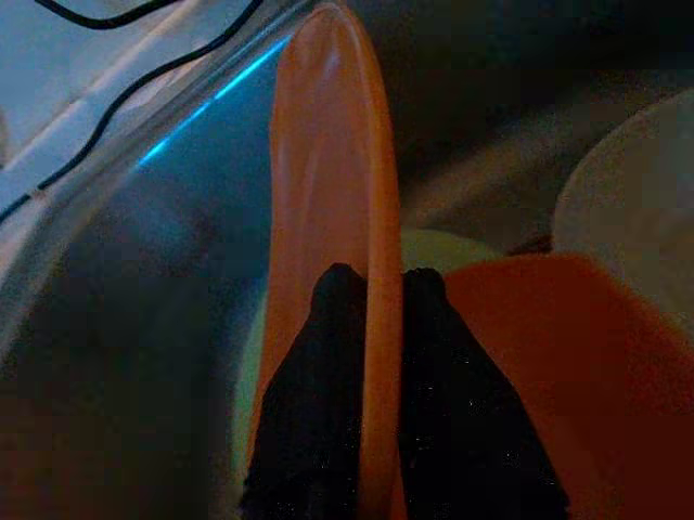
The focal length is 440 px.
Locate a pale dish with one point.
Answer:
(634,194)

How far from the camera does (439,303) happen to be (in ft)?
0.250

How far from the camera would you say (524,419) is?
62 mm

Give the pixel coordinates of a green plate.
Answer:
(439, 251)

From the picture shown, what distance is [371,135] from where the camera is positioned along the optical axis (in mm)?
83

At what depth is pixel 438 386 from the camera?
0.062m

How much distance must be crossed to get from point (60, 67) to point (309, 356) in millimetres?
408

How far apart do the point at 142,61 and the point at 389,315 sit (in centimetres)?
37.3

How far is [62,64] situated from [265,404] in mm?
405

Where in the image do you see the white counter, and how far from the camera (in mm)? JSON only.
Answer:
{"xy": [65, 77], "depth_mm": 362}

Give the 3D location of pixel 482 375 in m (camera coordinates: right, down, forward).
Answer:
(0.020, 0.019, 0.065)

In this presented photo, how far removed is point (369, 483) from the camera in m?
0.057

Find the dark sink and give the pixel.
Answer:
(130, 282)

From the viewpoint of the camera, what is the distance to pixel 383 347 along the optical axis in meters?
0.065

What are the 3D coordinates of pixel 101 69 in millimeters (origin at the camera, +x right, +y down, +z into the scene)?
(-205, -153, 360)

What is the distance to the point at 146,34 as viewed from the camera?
0.341m

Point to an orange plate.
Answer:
(325, 184)

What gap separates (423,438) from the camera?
0.062 meters
